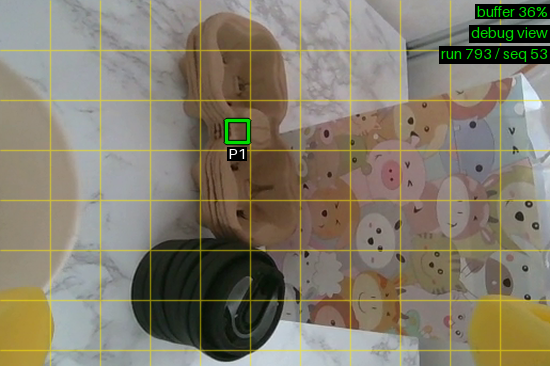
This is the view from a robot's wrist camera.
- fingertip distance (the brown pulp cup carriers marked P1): 12 inches
